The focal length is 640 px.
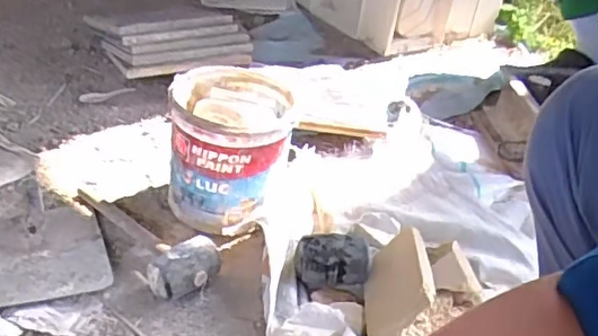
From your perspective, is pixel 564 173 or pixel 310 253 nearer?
pixel 564 173

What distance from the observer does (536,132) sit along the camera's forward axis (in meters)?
0.537

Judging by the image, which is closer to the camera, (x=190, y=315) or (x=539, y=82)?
(x=190, y=315)

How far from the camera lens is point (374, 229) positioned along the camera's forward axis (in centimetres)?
96.6

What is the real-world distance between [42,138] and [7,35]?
414 millimetres

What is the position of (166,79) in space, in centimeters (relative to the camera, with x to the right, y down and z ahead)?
(-25.3, -16.9, 121.6)

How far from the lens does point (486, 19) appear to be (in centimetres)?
185.1

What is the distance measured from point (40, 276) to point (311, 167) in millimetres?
470

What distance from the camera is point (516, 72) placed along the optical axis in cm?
132.6

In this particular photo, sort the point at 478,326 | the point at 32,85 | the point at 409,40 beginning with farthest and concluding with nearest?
1. the point at 409,40
2. the point at 32,85
3. the point at 478,326

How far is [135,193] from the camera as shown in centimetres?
101.7

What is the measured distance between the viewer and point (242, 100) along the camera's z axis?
2.982 ft

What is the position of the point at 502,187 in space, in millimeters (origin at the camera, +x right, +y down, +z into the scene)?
(367, 36, 1143)

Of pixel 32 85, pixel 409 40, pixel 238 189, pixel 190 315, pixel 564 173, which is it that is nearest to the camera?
pixel 564 173

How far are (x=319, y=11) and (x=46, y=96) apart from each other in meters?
0.736

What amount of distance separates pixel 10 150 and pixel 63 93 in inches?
7.65

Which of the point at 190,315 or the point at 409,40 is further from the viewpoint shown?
the point at 409,40

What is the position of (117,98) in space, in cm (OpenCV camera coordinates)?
(-34.0, -13.0, 119.9)

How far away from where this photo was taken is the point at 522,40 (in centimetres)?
188.4

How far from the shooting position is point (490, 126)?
1.340m

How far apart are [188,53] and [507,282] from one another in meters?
0.724

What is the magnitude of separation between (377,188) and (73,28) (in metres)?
0.765

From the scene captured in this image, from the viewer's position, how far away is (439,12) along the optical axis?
1.673 meters
